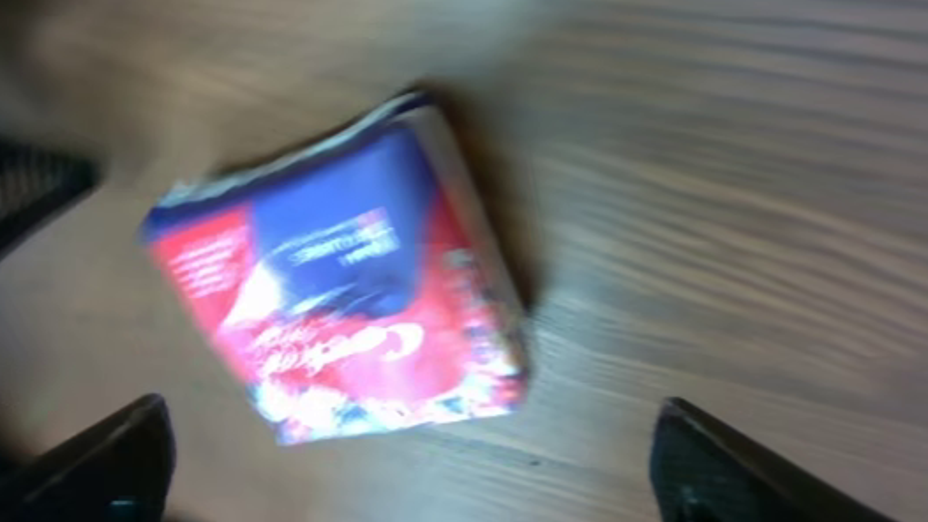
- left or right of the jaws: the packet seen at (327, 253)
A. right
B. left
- B
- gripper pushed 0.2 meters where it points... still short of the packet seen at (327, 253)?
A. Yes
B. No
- B
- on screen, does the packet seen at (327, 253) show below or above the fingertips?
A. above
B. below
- A
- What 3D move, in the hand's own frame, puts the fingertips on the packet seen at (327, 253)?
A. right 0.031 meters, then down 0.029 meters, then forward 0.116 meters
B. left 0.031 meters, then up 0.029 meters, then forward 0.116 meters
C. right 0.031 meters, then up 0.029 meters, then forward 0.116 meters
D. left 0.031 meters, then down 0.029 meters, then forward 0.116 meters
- D
